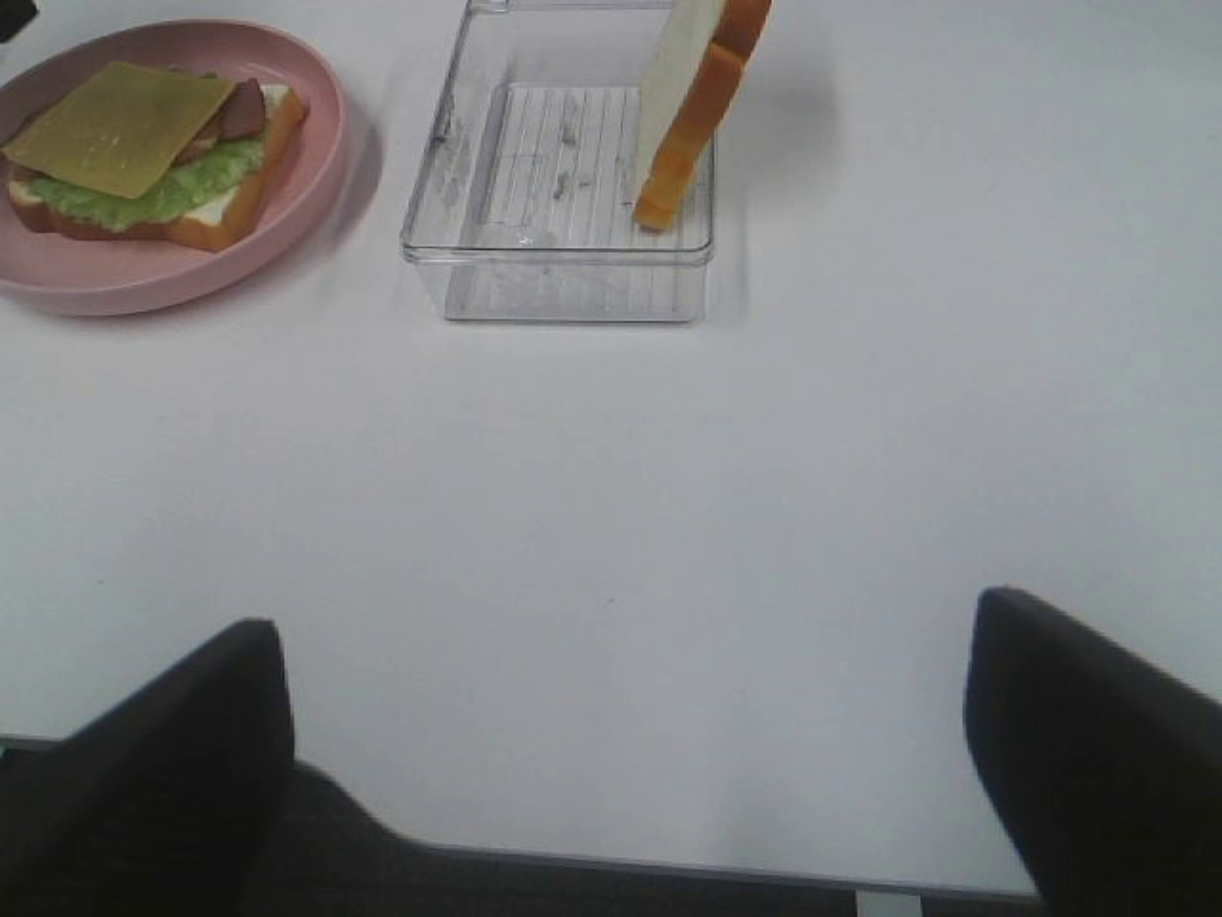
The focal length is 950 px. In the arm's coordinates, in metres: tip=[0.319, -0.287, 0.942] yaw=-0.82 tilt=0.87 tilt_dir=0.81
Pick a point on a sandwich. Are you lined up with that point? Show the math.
Sandwich: pixel (146, 153)
Where the gripper would land if lowered vertically: (639, 840)
Error right in the image ≈ -0.227 m
Error up in the image ≈ 0.301 m
Image right, in the arm's axes = (cos(yaw), sin(yaw)) = (cos(-0.82), sin(-0.82)) = (0.682, -0.731)
Image up, in the arm's axes = (-sin(yaw), cos(yaw)) = (0.731, 0.682)
Move = error right * image right + error up * image up = -0.227 * (0.682, -0.731) + 0.301 * (0.731, 0.682) = (0.065, 0.371) m
Target = tip + move = (0.319, -0.287) + (0.065, 0.371) = (0.384, 0.084) m
Distance to move = sqrt(0.065^2 + 0.371^2) = 0.377 m
Lined up (within 0.02 m)? 0.377 >= 0.02, so no
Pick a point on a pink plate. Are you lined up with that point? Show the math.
Pink plate: pixel (62, 276)
Where the gripper would land if lowered vertically: (639, 840)
Error right in the image ≈ -0.268 m
Error up in the image ≈ 0.250 m
Image right, in the arm's axes = (cos(yaw), sin(yaw)) = (cos(-0.82), sin(-0.82)) = (0.682, -0.731)
Image up, in the arm's axes = (-sin(yaw), cos(yaw)) = (0.731, 0.682)
Move = error right * image right + error up * image up = -0.268 * (0.682, -0.731) + 0.250 * (0.731, 0.682) = (0.000, 0.366) m
Target = tip + move = (0.319, -0.287) + (0.000, 0.366) = (0.319, 0.079) m
Distance to move = sqrt(0.000^2 + 0.366^2) = 0.366 m
Lined up (within 0.02 m)? 0.366 >= 0.02, so no
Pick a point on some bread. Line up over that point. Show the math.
Bread: pixel (711, 37)
Where the gripper would land if lowered vertically: (639, 840)
Error right in the image ≈ 0.034 m
Error up in the image ≈ 0.281 m
Image right, in the arm's axes = (cos(yaw), sin(yaw)) = (cos(-0.82), sin(-0.82)) = (0.682, -0.731)
Image up, in the arm's axes = (-sin(yaw), cos(yaw)) = (0.731, 0.682)
Move = error right * image right + error up * image up = 0.034 * (0.682, -0.731) + 0.281 * (0.731, 0.682) = (0.229, 0.167) m
Target = tip + move = (0.319, -0.287) + (0.229, 0.167) = (0.548, -0.120) m
Distance to move = sqrt(0.229^2 + 0.167^2) = 0.283 m
Lined up to begin with (within 0.02 m)? 0.283 >= 0.02, so no
